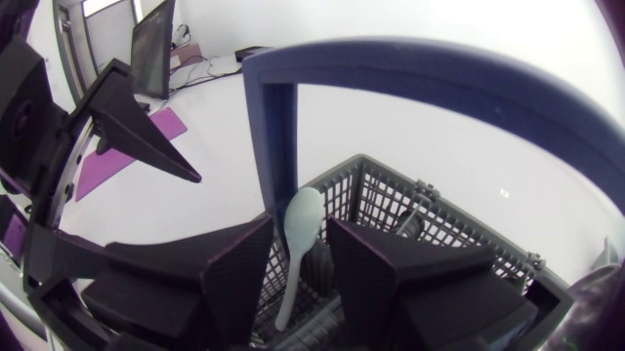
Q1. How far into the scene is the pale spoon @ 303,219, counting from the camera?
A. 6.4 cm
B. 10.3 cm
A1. B

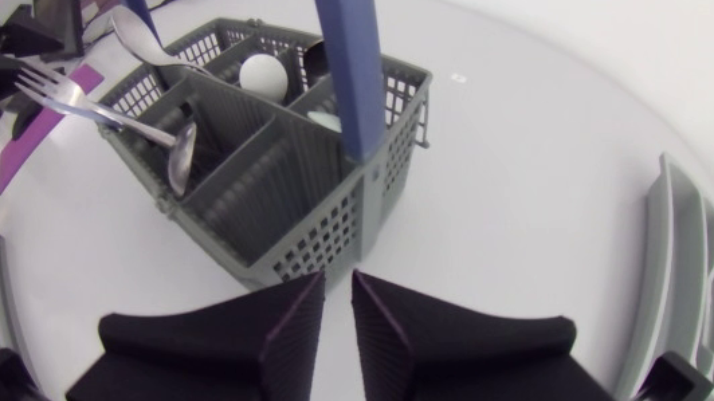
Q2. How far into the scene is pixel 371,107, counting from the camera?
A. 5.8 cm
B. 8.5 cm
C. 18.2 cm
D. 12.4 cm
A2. D

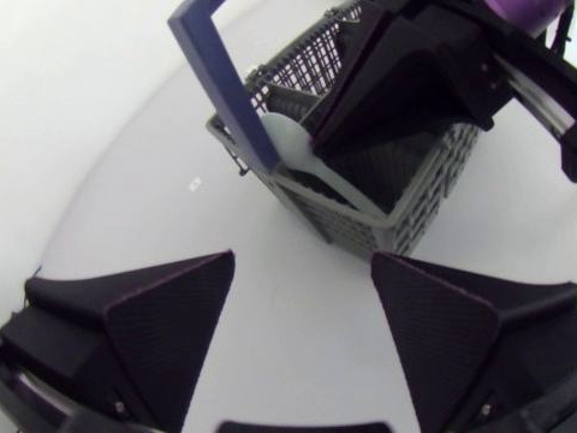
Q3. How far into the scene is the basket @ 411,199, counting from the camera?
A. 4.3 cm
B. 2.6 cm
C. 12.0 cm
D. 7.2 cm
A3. C

